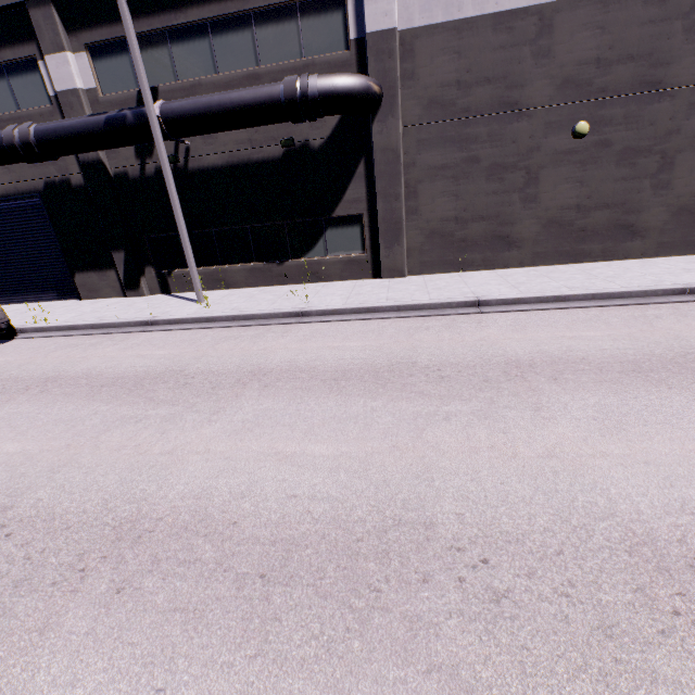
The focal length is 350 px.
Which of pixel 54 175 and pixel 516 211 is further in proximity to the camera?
pixel 54 175

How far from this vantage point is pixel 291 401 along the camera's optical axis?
19.4 feet

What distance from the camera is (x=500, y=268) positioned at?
12.8m

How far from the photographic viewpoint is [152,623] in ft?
9.25

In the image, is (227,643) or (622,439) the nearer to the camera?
(227,643)

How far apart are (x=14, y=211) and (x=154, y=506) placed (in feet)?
58.4

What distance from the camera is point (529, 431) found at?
456 cm

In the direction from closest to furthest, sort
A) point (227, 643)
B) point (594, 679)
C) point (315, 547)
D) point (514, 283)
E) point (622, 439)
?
point (594, 679) < point (227, 643) < point (315, 547) < point (622, 439) < point (514, 283)

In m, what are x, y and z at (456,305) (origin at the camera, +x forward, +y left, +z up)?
(9.58, -3.01, 1.15)

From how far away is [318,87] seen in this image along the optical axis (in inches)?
400

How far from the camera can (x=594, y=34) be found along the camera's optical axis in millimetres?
10000

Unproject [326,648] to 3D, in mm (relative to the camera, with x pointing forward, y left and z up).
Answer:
(2539, 155, -2202)

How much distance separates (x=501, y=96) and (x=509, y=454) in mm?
11634

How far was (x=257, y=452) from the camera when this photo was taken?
4734 mm

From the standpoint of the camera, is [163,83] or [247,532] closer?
[247,532]

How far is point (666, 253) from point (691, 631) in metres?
13.7

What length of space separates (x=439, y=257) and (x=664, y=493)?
10604 millimetres

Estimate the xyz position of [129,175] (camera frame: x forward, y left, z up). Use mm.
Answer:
(13289, 8326, 6582)

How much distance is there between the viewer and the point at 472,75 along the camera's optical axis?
1073 centimetres

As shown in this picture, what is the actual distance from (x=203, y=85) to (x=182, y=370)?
10.4m

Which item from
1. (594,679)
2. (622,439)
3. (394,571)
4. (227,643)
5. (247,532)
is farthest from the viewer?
(622,439)

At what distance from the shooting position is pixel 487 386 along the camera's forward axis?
5.74 meters

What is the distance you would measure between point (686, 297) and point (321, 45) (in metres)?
12.7
